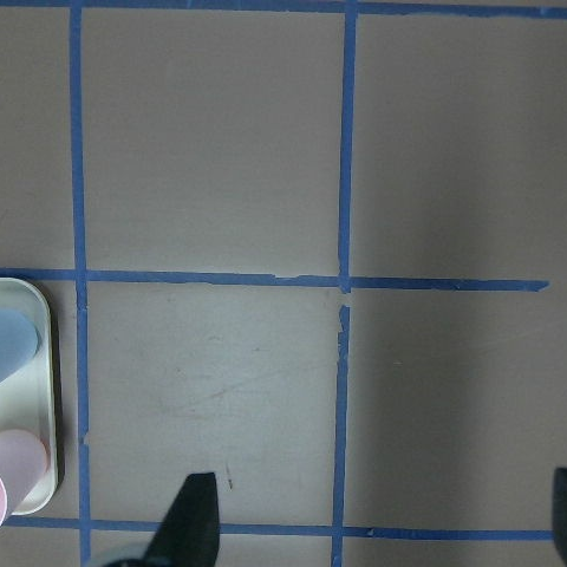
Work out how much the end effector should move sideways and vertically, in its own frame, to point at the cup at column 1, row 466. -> You'd move 286 mm left and 118 mm down.
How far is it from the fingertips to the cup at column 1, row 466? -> The gap is 407 mm.
